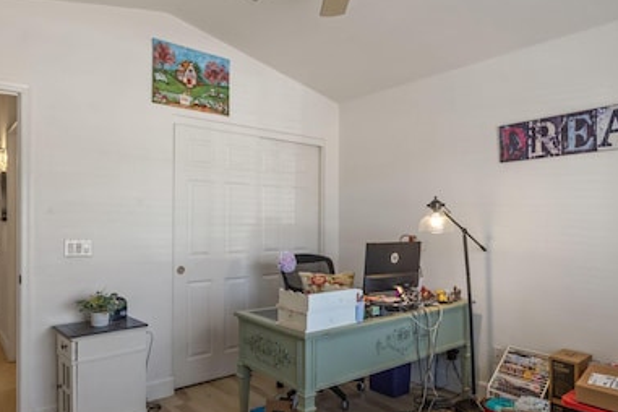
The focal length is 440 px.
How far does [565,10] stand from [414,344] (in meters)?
2.13

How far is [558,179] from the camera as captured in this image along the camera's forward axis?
2725 millimetres

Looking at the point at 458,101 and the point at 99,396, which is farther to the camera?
the point at 458,101

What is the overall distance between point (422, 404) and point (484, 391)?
47 centimetres

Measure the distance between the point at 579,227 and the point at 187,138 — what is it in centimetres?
278

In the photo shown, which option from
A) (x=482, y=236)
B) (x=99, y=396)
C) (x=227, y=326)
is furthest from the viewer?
(x=227, y=326)

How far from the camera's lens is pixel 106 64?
3113mm

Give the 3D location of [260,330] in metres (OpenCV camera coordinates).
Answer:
(-0.27, 0.71, 2.47)

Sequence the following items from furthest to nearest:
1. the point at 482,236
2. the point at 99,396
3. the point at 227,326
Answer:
the point at 227,326 > the point at 482,236 > the point at 99,396

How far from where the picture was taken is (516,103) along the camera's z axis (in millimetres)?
2950

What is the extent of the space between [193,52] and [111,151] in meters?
0.99

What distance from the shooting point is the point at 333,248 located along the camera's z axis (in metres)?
4.25

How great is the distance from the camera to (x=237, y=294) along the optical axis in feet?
12.1

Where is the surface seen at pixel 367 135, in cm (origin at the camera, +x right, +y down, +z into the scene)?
(54, -62, 402)

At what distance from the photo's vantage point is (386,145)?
3831 mm

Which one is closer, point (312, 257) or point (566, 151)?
point (566, 151)

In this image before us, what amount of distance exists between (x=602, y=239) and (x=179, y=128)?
2940 mm

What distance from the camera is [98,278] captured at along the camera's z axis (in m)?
3.03

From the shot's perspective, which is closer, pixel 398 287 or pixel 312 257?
pixel 398 287

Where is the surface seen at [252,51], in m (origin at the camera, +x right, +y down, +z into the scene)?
(-0.45, -1.23, 3.66)

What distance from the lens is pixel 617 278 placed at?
7.98 feet

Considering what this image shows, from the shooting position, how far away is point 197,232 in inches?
138

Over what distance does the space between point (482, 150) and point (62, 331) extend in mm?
2991
